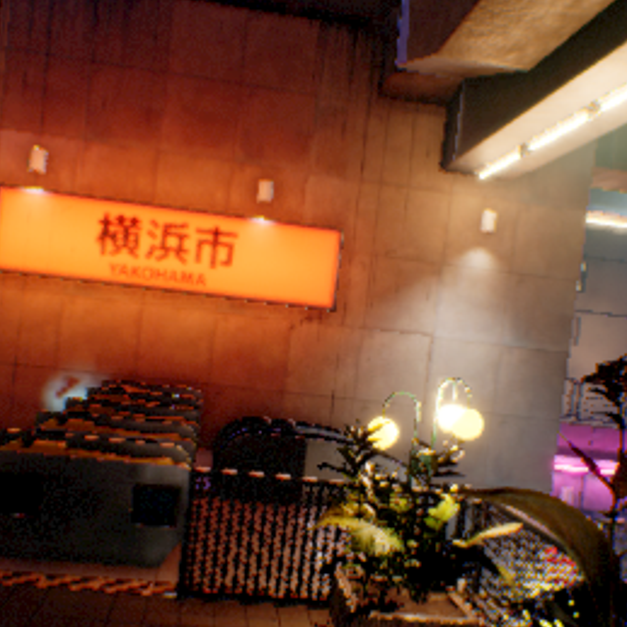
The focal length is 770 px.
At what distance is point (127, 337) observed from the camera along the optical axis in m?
15.5

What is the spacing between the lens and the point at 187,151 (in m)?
15.7

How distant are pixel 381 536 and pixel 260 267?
32.8 ft

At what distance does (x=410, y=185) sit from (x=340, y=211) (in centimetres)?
157

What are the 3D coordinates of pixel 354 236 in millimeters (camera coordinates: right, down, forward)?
(842, -1544, 16071)

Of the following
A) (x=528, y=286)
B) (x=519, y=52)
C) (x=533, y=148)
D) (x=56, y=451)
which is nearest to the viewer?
(x=56, y=451)

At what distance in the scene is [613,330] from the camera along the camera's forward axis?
43.1 metres

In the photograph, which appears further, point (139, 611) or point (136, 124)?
point (136, 124)

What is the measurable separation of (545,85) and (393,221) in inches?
216

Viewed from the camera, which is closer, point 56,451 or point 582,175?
point 56,451

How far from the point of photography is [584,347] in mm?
42871

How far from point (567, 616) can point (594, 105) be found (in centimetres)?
950

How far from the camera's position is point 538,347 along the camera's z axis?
54.2 ft

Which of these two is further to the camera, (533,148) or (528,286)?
(528,286)

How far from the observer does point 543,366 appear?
16513 millimetres

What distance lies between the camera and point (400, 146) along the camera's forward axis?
639 inches

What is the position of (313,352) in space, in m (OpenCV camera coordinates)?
(0.00, 0.84, 15.93)

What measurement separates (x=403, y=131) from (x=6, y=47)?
26.0ft

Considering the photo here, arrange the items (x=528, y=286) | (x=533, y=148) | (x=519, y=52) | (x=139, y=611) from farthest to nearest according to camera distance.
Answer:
(x=528, y=286) → (x=533, y=148) → (x=519, y=52) → (x=139, y=611)

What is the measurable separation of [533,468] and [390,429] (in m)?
10.3

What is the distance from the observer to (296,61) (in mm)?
15985

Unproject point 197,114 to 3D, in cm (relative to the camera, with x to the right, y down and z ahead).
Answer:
(-231, -390, 1573)

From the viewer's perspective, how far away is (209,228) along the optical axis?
50.9 feet
